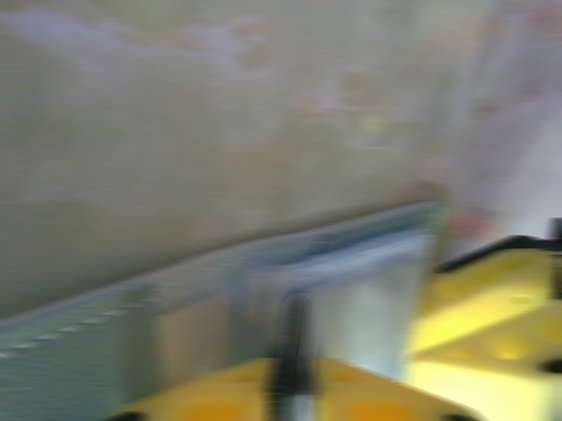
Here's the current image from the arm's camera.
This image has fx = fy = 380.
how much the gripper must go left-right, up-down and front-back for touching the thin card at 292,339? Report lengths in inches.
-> Left 0.0 inches, up 0.2 inches and back 0.0 inches.
